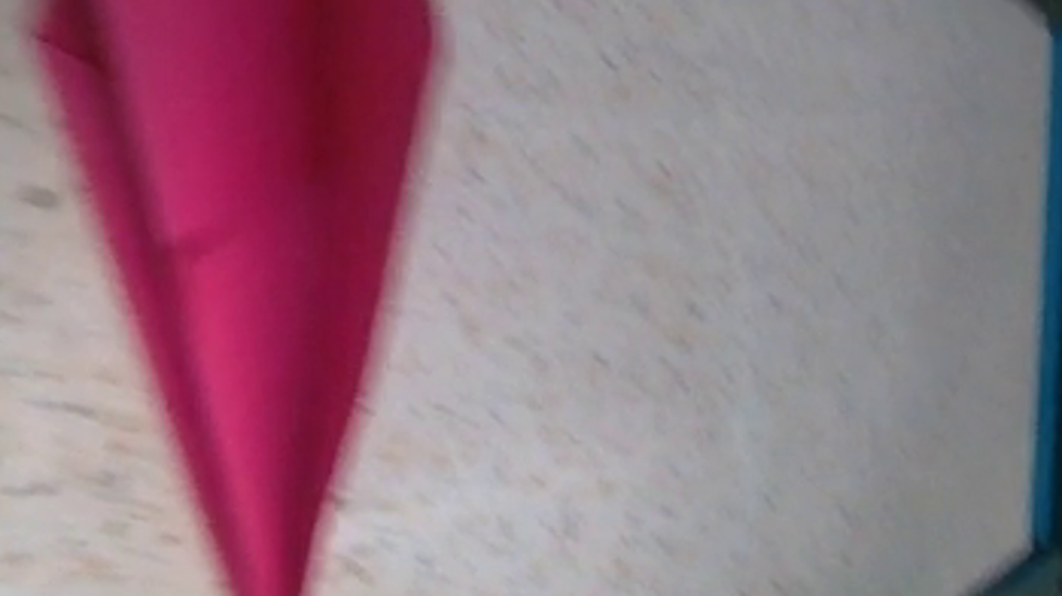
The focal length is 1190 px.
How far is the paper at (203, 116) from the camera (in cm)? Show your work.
Real size ≈ 6.0 cm
Edges: (78, 146), (430, 62)
Size in the image = √((430 − 78)² + (146 − 62)²) = 362 px
Distance from the camera = focal length × real size / size in the image = 1190 × 6.0 / 362 = 19.7 cm
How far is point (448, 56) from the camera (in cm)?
25.7
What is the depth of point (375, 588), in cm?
25.1
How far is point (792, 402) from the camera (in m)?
0.391
